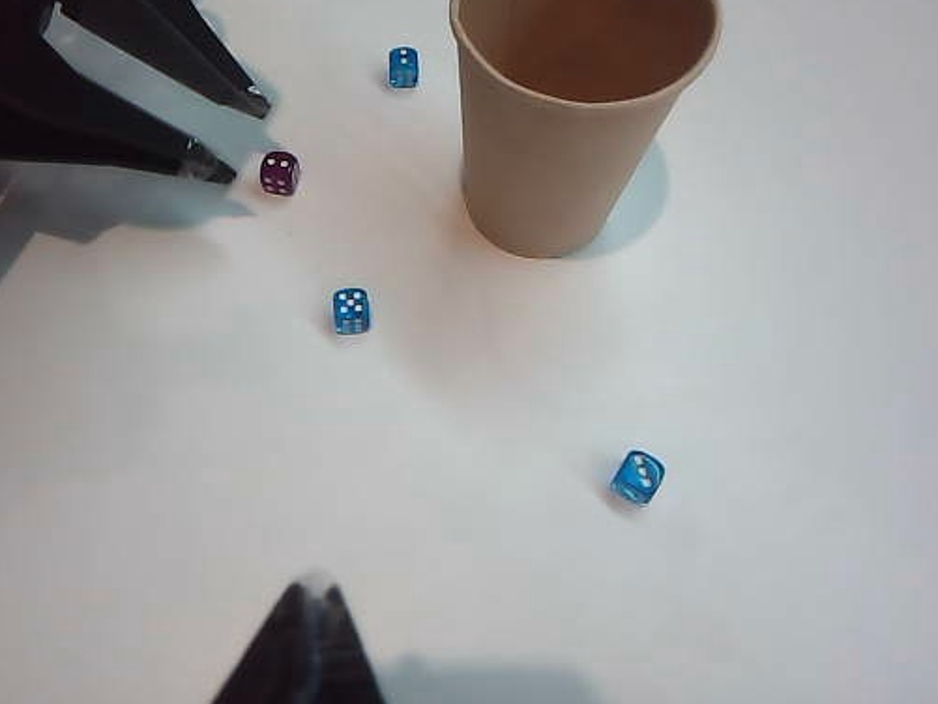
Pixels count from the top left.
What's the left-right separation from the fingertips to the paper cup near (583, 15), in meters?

Right 0.067 m

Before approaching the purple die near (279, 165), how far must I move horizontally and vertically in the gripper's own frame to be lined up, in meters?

Left 0.037 m, down 0.052 m

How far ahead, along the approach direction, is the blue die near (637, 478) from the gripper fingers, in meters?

0.119 m

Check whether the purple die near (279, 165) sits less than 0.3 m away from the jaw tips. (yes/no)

Yes

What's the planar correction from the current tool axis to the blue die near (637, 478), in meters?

Right 0.078 m, down 0.105 m

